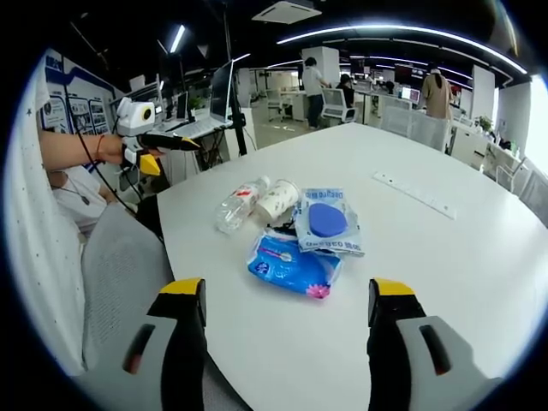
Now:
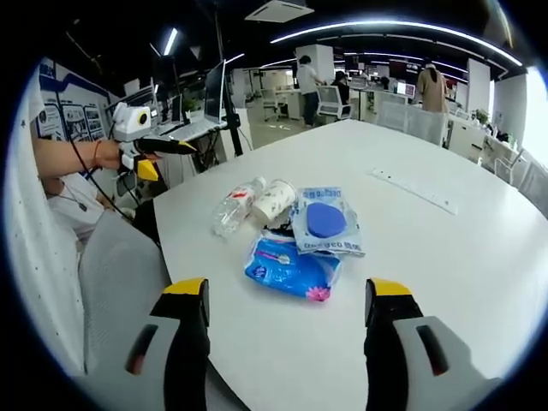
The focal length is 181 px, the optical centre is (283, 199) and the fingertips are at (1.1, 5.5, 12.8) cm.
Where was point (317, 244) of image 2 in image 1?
[318, 243]
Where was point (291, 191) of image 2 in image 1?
[294, 191]
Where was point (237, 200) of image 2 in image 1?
[241, 198]
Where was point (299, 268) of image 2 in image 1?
[300, 265]
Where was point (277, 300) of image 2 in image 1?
[279, 296]
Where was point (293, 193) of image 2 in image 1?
[296, 193]
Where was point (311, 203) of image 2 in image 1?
[313, 203]
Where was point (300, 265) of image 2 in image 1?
[302, 263]
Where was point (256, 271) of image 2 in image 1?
[258, 267]
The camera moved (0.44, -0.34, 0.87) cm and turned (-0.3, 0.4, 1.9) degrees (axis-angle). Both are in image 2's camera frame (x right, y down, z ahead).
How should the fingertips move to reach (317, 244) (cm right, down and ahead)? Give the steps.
In image 1: (318, 243)
Lens distortion: small
Without the rotation = (318, 243) rotated by (0.3, -0.4, -1.9) degrees = (318, 241)
Shift in y = 241 − 244 = -3 px, too small to triangulate
Estimated depth ≈ 25.8 cm
Right of the camera ≈ 5.0 cm
Down from the camera ≈ 6.7 cm
From the fingertips = (right, down, depth) − fingertips = (5.0, 6.7, 25.8) − (1.1, 5.5, 12.8) = (3.9, 1.2, 13.0) cm
Would the fingertips close on that exact spot? no
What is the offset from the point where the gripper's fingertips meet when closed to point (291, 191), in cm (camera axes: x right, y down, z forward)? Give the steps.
In image 1: (294, 191)
Lens distortion: small
Without the rotation = (294, 191) rotated by (0.3, -0.4, -1.9) degrees = (292, 190)
Shift in x = 292 − 291 = 1 px, too small to triangulate
Estimated depth ≈ 36.4 cm
Right of the camera = (x − centre x) × depth / focal length = (291 − 283) × 36.4 / 181 = 1.6 cm
Down from the camera = (y − centre y) × depth / focal length = (191 − 199) × 36.4 / 181 = -1.6 cm
From the fingertips = (right, down, depth) − fingertips = (1.6, -1.6, 36.4) − (1.1, 5.5, 12.8) = (0.5, -7.1, 23.6) cm
Would the fingertips close on that exact spot? no
